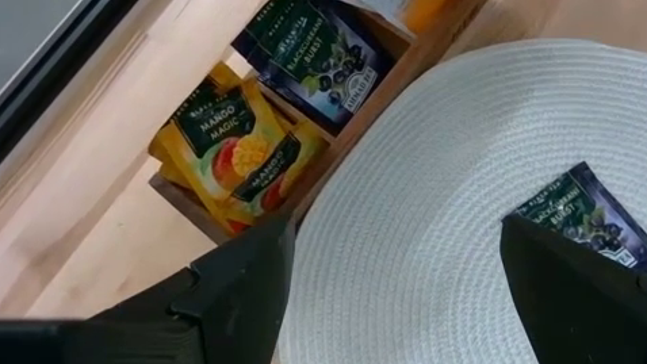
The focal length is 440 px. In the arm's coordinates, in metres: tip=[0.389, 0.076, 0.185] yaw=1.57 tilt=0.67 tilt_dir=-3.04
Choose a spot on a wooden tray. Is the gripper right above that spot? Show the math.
Wooden tray: at (397, 68)
Where the gripper would land: (407, 279)
Offset right in the image ≈ -0.003 m
Offset up in the image ≈ 0.129 m
Image right, in the arm's axes = (cos(yaw), sin(yaw)) = (cos(1.57), sin(1.57)) = (0.001, 1.000)
Image up, in the arm's axes = (-sin(yaw), cos(yaw)) = (-1.000, 0.001)
Move = offset right × image right + offset up × image up = -0.003 × (0.001, 1.000) + 0.129 × (-1.000, 0.001) = (-0.129, -0.003) m
Goal = tip + move = (0.389, 0.076) + (-0.129, -0.003) = (0.260, 0.073) m
Distance to move = √((-0.129)² + (-0.003)²) = 0.129 m
Lined up (within 0.02 m)? 0.129 ≥ 0.02, so no
